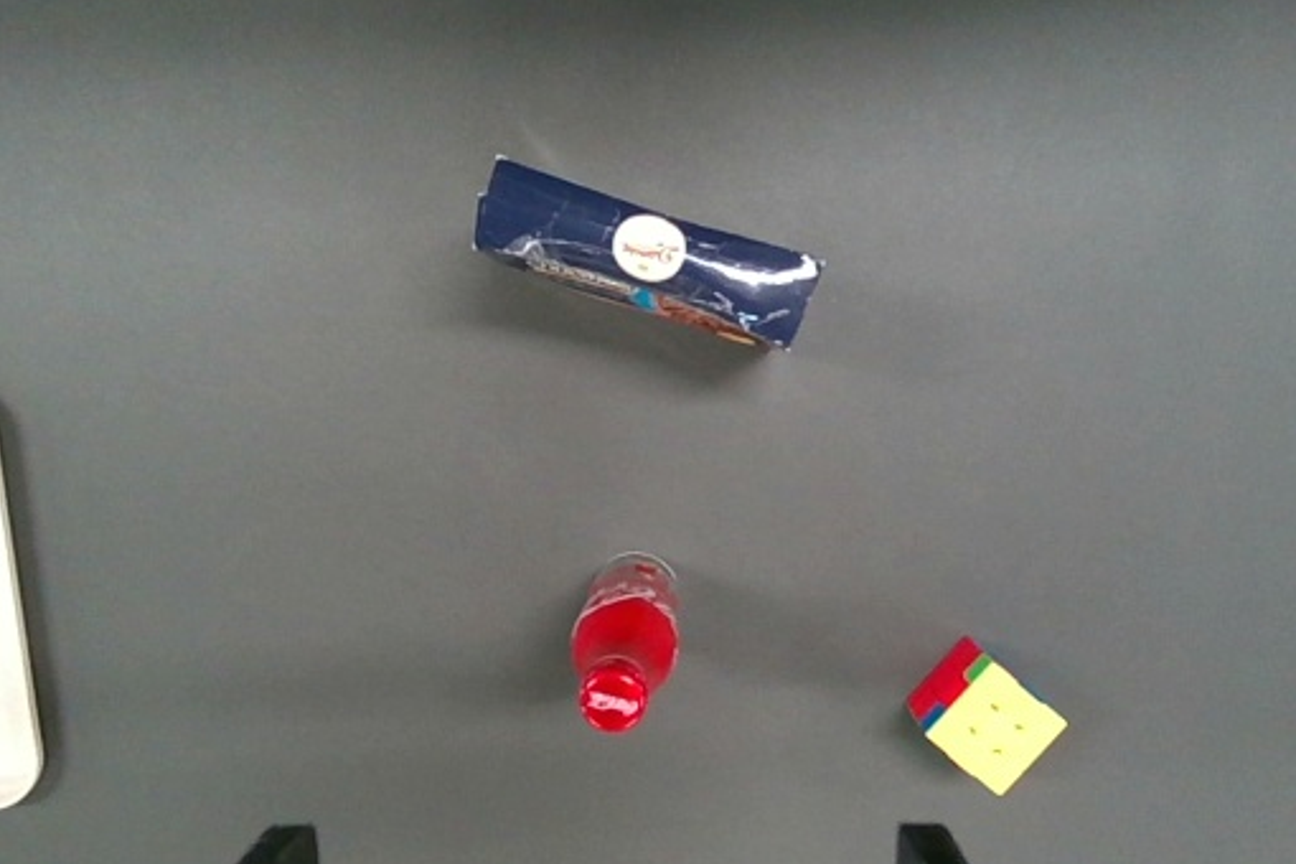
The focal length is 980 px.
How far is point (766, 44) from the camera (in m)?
0.54
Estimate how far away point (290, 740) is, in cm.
60.3
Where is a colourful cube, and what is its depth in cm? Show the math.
Location: (979, 715)
Opposite edges: (933, 673), (1032, 761)
Size in pixels = sqrt((1032 - 933)**2 + (761 - 673)**2) = 132 px
Real size ~ 7.1 cm
Distance from the camera = focal length * real size / size in pixels = 980 * 7.1 / 132 = 52.7 cm
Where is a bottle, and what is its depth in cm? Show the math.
Location: (623, 646)
Opposite edges: (573, 641), (677, 641)
Size in pixels = 677 - 573 = 104 px
Real size ~ 5.0 cm
Distance from the camera = focal length * real size / size in pixels = 980 * 5.0 / 104 = 47.1 cm
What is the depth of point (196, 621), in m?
0.59
